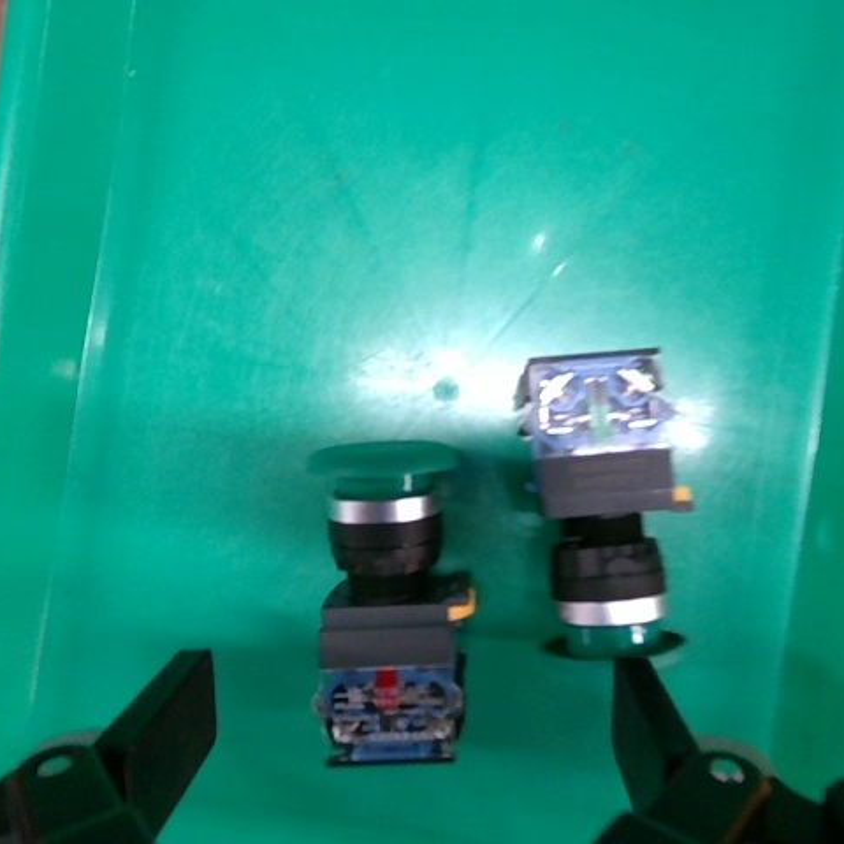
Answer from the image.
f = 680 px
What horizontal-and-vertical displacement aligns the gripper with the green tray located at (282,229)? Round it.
Left by 4 centimetres, then up by 11 centimetres
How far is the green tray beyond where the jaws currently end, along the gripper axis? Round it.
5 centimetres
